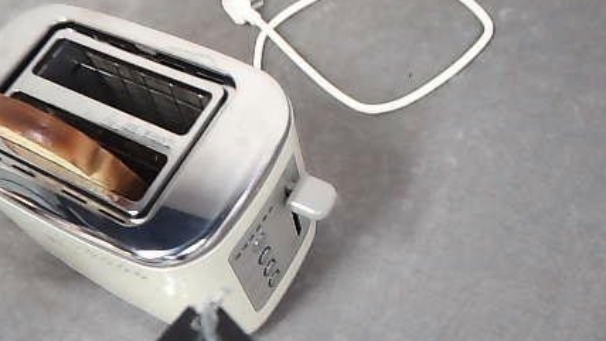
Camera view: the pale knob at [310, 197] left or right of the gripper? Right
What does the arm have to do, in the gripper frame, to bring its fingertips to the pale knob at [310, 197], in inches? 3 in right / 3 in down / 10 in forward
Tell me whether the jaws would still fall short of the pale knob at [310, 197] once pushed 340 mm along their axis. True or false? False
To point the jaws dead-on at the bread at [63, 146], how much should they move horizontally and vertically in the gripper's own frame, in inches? 3 in left / 1 in down
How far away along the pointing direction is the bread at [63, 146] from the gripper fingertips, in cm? Approximately 22 cm
